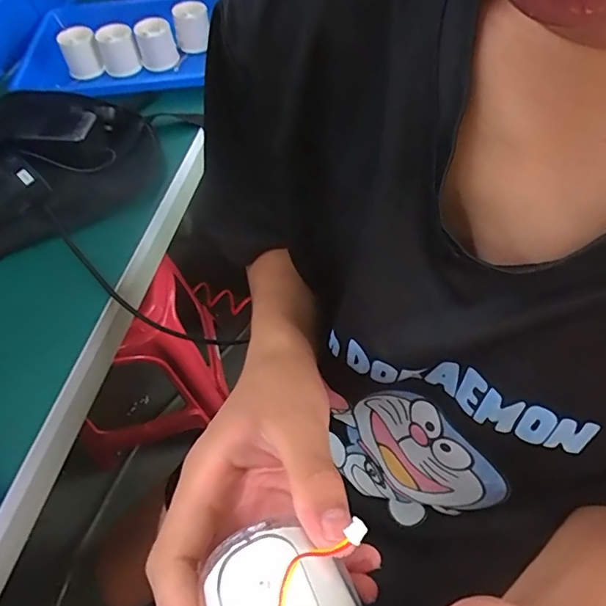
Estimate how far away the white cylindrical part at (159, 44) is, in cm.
72.4
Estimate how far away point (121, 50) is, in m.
0.699
